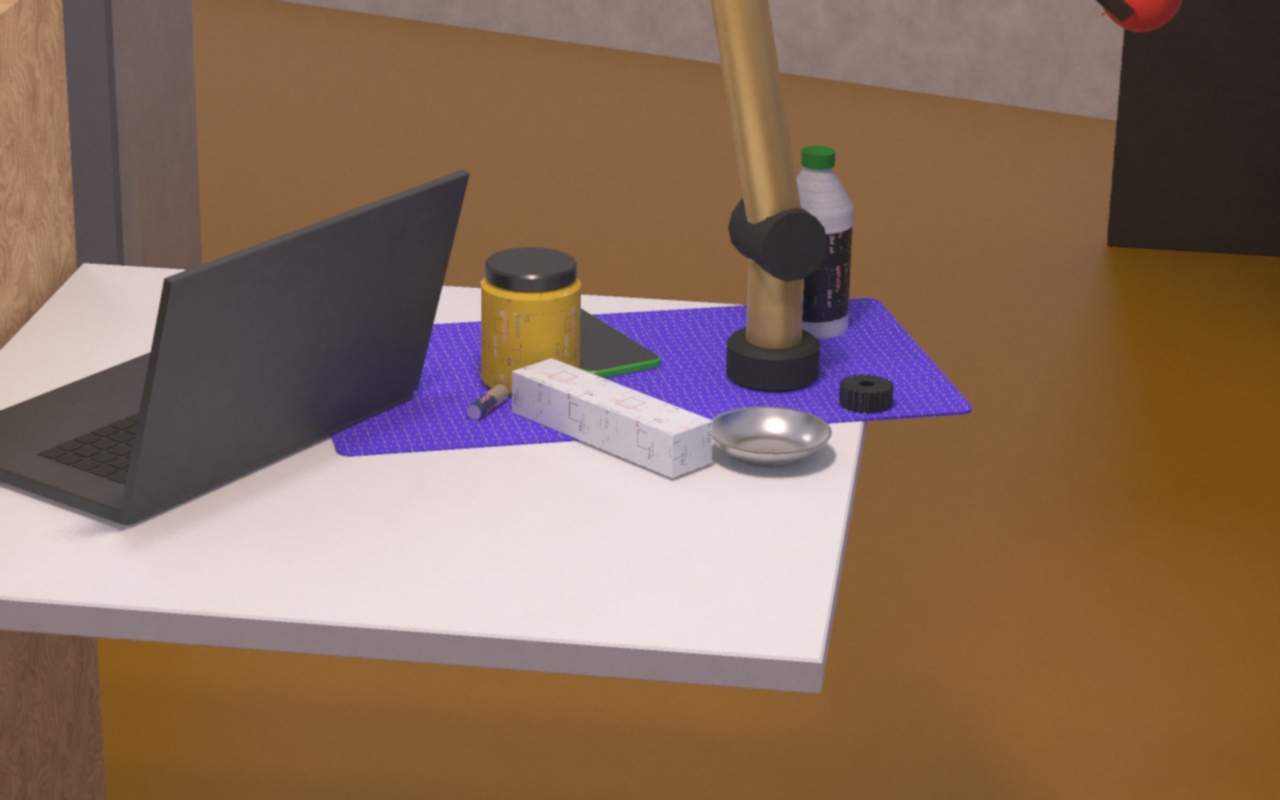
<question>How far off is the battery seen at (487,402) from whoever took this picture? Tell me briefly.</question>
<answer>It's 8.0 ft away.</answer>
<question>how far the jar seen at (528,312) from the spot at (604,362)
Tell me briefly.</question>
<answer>The distance is about 0.4 ft.</answer>
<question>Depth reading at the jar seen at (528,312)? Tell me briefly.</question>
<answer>8.0 ft from the camera.</answer>
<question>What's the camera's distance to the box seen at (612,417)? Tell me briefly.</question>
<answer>7.7 ft, roughly.</answer>
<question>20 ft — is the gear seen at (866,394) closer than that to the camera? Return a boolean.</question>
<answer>true</answer>
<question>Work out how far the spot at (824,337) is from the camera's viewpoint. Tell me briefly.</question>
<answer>Roughly 8.6 ft.</answer>
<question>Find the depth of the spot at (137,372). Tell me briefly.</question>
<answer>8.2 ft from the camera.</answer>
